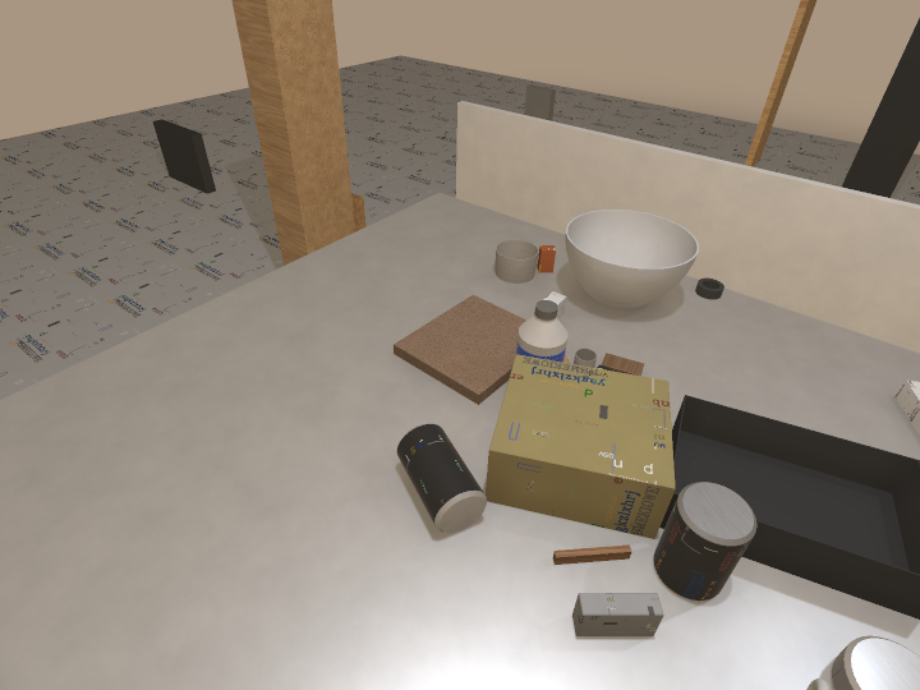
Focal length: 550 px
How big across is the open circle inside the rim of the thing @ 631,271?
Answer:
22.3 cm
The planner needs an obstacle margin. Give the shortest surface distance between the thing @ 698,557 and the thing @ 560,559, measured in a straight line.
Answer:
2.5 cm
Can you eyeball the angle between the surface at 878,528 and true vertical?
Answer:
90°
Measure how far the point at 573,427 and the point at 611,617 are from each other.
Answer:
20.4 cm
